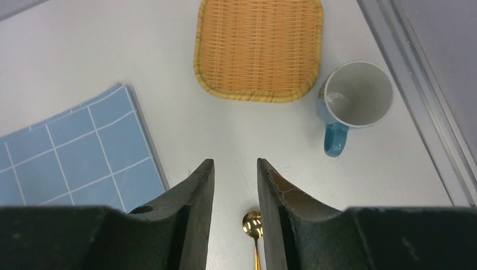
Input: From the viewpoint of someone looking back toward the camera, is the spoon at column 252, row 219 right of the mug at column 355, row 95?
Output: Yes
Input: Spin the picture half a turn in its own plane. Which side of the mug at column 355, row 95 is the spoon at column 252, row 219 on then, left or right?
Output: Right
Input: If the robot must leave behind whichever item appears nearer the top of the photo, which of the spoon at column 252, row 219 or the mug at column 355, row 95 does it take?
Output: The spoon
